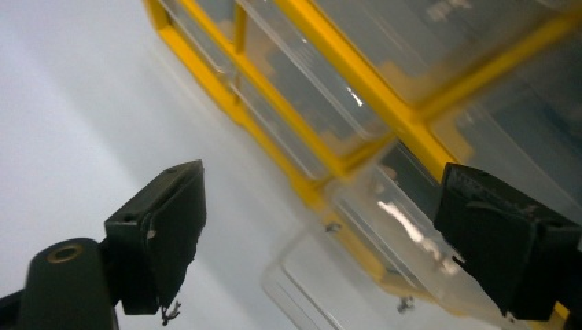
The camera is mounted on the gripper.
- Which has the lower depth value, point (415, 70) or point (483, 242)?
- Point (483, 242)
- Camera-to-point (330, 238) range?
- 335 millimeters
- Could you estimate how much farther point (148, 57) is from the camera than point (466, 204)?
- 263 millimeters
- What's the depth to point (262, 310)?
- 307 millimeters
- What is the Euclidean distance between point (330, 238) and point (235, 292)?
- 116 millimeters
- Depth estimate for point (235, 292), please.
- 306 millimeters
- How much distance lies between point (415, 70) and point (466, 204), point to point?
- 64 millimeters
